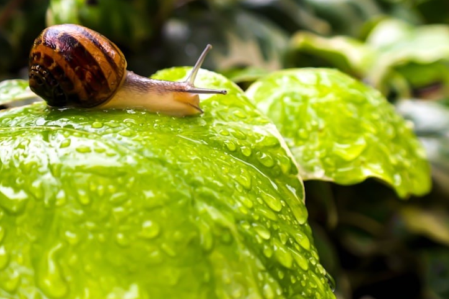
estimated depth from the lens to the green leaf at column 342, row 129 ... 173 mm.
